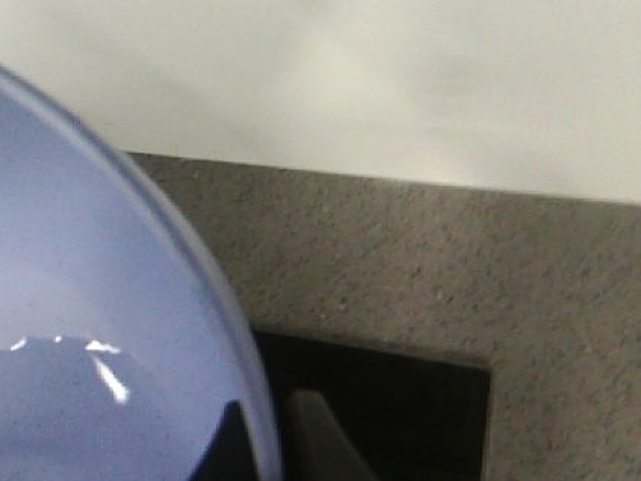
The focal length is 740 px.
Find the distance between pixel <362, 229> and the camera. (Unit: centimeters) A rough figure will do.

42 centimeters

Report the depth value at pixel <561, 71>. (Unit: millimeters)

345 millimeters

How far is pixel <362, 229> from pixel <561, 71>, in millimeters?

135 millimeters

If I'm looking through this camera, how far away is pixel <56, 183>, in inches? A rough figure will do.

5 inches

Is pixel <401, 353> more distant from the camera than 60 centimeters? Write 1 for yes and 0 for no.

0

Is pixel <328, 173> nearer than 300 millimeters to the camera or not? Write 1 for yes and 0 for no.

0

